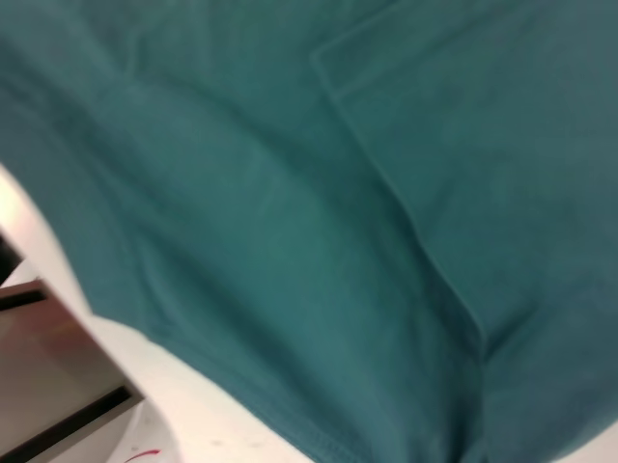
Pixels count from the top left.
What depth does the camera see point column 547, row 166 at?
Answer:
Along the camera's viewing axis, point column 547, row 166 is 211 mm out.
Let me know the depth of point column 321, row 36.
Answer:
The depth of point column 321, row 36 is 229 mm.
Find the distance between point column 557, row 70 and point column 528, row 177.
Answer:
The distance from point column 557, row 70 to point column 528, row 177 is 38 mm.
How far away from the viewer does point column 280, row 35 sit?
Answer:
The depth at point column 280, row 35 is 233 mm.
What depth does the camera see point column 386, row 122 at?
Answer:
Point column 386, row 122 is at a depth of 230 mm.
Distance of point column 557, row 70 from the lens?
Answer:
Along the camera's viewing axis, point column 557, row 70 is 206 mm out.
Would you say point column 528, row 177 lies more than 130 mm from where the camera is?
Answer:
yep
